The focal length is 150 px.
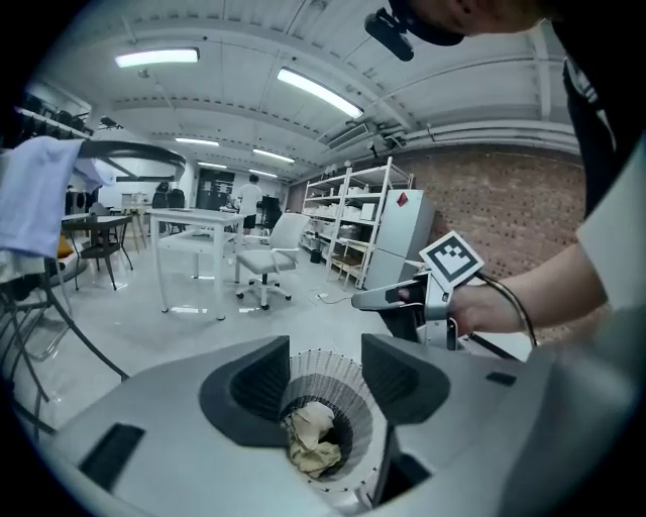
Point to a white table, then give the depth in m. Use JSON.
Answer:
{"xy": [193, 217], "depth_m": 0.755}

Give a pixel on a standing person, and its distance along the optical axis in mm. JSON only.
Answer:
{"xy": [249, 195], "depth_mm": 3024}

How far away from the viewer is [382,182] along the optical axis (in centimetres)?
255.5

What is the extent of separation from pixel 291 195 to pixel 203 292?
17.040 ft

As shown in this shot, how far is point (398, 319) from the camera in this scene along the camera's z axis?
0.737 feet

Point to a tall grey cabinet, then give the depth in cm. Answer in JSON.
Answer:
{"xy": [403, 237], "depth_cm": 177.2}

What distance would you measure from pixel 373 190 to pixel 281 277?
2.477 meters

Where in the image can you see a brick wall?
(505,203)

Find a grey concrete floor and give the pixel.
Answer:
(152,334)

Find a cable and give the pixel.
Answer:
(333, 301)

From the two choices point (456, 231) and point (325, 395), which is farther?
point (456, 231)

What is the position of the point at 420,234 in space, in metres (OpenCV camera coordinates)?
(1.234, -0.331, 1.780)

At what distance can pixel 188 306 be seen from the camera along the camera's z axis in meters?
1.015

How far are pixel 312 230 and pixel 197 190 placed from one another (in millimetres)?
5096

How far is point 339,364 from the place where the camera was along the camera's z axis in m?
0.522

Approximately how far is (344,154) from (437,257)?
4.046m

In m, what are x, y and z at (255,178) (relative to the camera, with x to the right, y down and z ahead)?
(-1.578, -1.860, 3.024)

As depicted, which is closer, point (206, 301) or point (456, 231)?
point (206, 301)

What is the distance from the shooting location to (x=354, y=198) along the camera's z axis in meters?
2.620

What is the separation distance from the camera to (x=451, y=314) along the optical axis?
0.534 feet

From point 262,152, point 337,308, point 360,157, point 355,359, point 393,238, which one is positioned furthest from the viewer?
point 262,152

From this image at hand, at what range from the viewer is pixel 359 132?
2248 mm

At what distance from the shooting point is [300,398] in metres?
0.535
